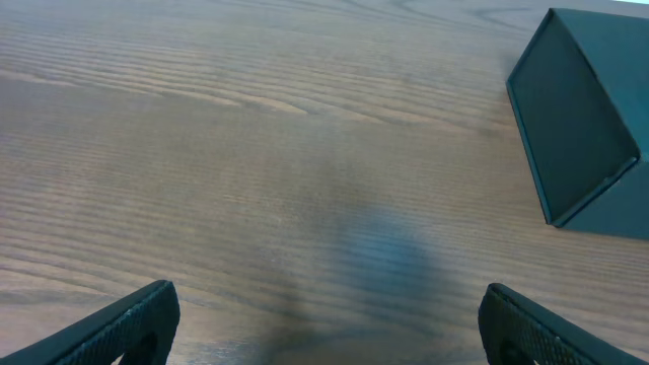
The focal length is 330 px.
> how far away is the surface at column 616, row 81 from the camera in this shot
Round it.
Maybe 22 centimetres.
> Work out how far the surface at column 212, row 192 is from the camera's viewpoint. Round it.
The surface at column 212, row 192 sits about 25 centimetres away.
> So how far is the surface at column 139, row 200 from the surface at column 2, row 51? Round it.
I'd say 26 centimetres.
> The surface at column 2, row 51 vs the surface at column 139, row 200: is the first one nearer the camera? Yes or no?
No.
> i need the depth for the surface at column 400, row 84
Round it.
Approximately 34 centimetres.
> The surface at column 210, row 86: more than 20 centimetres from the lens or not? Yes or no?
Yes.
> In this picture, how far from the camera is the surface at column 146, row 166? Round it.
It's 26 centimetres away.
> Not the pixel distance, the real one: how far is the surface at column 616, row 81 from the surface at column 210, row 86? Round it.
Best guess: 32 centimetres.
